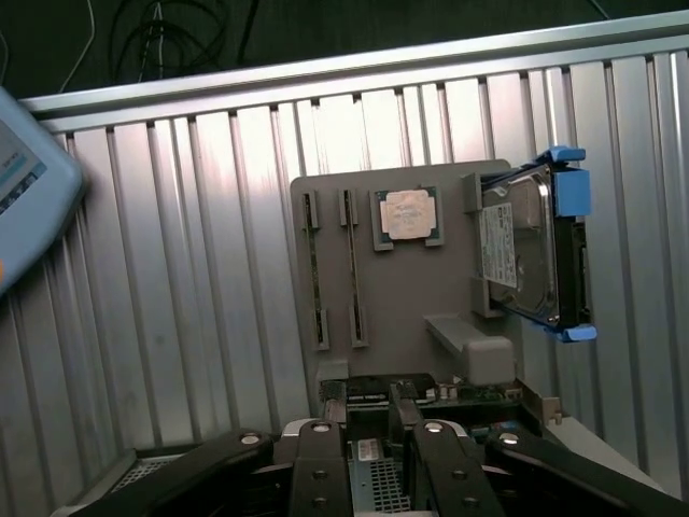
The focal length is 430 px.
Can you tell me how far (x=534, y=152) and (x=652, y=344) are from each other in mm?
222

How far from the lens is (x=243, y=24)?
122.3 cm

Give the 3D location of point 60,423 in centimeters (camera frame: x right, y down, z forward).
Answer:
(-28.2, 16.0, 41.9)

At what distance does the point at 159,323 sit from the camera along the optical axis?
1.354 ft

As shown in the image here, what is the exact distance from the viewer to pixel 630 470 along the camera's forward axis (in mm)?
273

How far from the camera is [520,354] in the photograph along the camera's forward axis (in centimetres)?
40.6

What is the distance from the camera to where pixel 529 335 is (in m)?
0.410

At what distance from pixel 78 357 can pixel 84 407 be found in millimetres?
51

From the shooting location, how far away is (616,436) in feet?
1.366

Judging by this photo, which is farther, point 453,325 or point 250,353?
point 250,353

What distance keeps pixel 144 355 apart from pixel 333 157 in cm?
26.7

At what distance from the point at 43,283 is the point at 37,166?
11.5cm

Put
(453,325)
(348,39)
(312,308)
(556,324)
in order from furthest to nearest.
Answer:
(348,39), (312,308), (453,325), (556,324)

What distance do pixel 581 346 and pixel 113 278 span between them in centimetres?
46.3

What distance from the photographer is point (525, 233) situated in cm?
28.3

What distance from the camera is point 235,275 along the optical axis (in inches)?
16.15

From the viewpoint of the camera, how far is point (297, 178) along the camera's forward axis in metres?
0.397

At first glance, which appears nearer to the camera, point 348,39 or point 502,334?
point 502,334

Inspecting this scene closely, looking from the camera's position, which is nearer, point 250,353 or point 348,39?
point 250,353

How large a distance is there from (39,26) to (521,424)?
1642 millimetres

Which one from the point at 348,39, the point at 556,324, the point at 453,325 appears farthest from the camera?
the point at 348,39

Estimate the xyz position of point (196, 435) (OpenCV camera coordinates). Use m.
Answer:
(-0.145, 0.170, 0.417)

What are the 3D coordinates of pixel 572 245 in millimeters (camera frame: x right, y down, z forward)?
(137, -11, 252)
